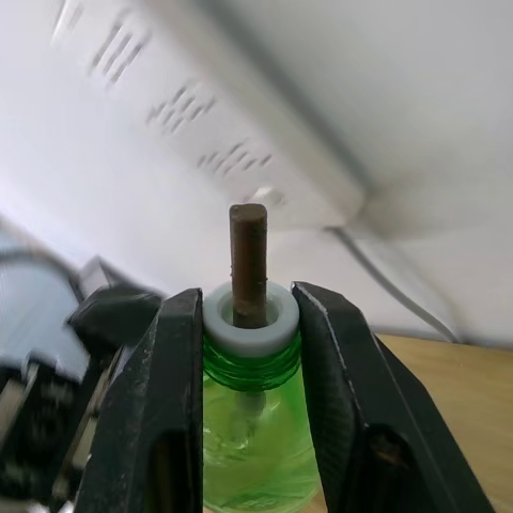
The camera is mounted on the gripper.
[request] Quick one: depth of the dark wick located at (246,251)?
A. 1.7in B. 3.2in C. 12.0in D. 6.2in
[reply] B
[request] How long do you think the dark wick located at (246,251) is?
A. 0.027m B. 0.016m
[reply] A
